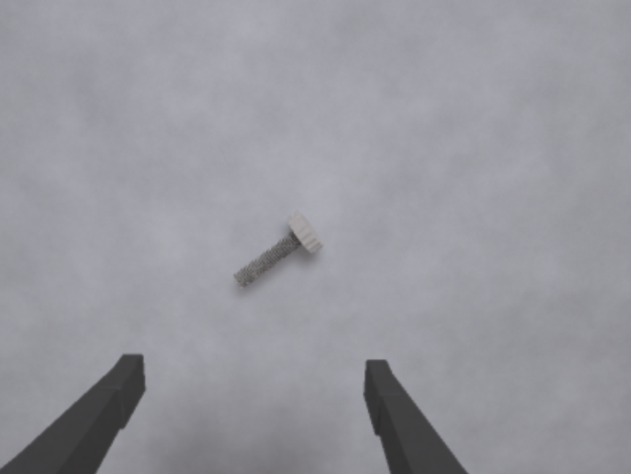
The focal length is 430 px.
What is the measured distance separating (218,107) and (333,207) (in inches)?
3.89

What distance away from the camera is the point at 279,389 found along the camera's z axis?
326mm

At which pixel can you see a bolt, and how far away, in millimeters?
(281,249), 279 millimeters

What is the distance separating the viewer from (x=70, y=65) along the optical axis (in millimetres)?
257

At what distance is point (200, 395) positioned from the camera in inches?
12.73

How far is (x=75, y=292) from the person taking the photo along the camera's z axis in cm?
29.5

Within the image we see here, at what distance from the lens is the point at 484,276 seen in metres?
0.31

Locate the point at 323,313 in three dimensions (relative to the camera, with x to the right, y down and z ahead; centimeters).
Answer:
(0.5, 5.6, 31.2)

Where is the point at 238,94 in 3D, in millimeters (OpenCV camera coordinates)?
(-50, -90, 269)

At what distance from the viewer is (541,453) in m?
0.35

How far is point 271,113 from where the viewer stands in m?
0.27

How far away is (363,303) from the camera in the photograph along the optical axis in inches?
12.28
